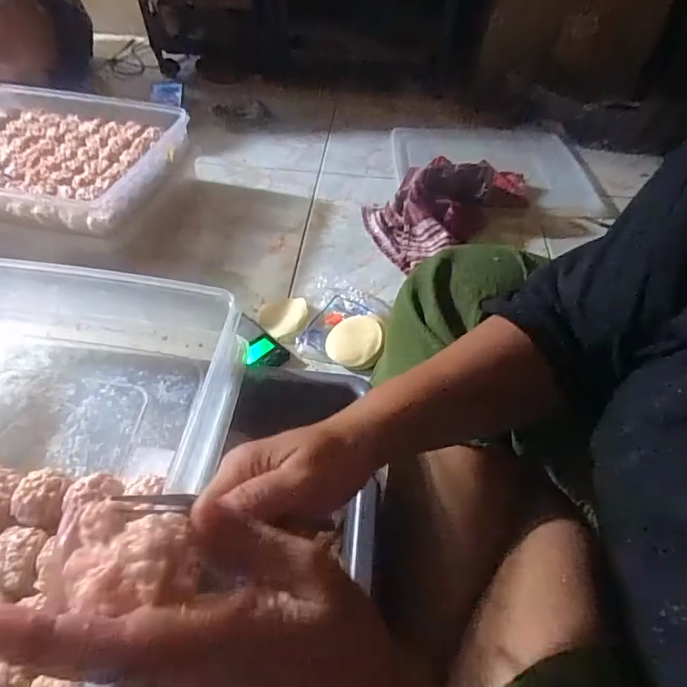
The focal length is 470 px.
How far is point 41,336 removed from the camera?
1.484 feet

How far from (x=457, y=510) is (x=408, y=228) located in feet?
1.574

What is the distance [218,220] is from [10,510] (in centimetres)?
57.0

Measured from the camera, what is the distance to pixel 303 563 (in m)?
0.191

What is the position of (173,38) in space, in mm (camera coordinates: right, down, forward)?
(-425, -764, 1185)

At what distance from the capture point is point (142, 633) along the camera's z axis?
0.487 feet

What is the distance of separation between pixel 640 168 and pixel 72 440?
1024mm

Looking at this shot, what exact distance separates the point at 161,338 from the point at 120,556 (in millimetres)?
318

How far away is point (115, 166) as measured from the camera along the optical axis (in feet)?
2.380

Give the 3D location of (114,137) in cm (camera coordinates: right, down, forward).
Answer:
(-37.9, -34.2, 78.3)

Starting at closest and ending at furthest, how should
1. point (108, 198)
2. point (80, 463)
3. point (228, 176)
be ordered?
point (80, 463), point (108, 198), point (228, 176)

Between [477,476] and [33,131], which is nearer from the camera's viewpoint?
[477,476]

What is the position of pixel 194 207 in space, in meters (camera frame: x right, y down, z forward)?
(-0.248, -0.227, 0.789)

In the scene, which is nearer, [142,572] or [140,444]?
[142,572]

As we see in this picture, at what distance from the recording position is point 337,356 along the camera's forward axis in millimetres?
606

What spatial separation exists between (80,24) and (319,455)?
1431 mm

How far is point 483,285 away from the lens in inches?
17.04

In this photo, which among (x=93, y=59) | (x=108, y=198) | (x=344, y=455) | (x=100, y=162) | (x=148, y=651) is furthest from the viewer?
(x=93, y=59)

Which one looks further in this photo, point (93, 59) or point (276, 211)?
point (93, 59)

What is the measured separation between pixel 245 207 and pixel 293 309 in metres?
0.265

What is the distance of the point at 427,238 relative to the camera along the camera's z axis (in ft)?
2.423

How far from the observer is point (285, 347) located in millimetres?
617

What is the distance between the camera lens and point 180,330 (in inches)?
18.02
